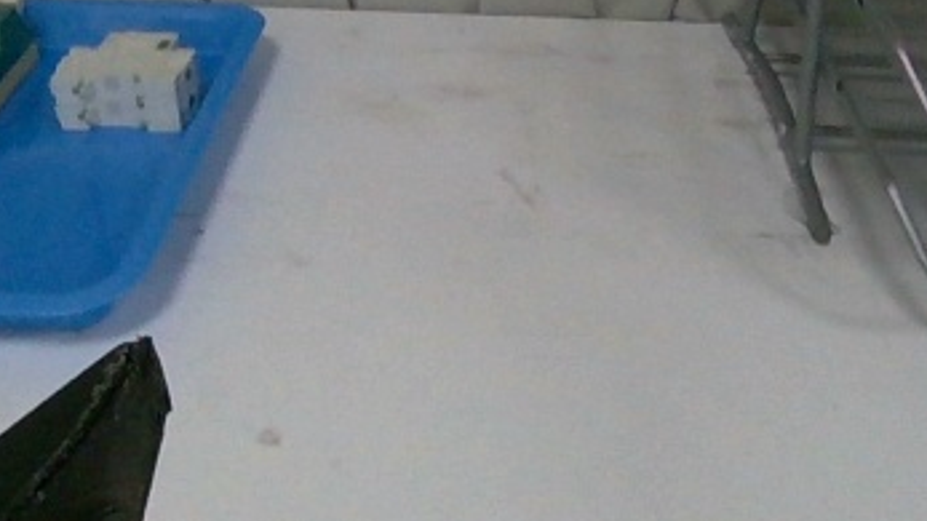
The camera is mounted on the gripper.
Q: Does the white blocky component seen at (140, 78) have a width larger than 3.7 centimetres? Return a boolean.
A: true
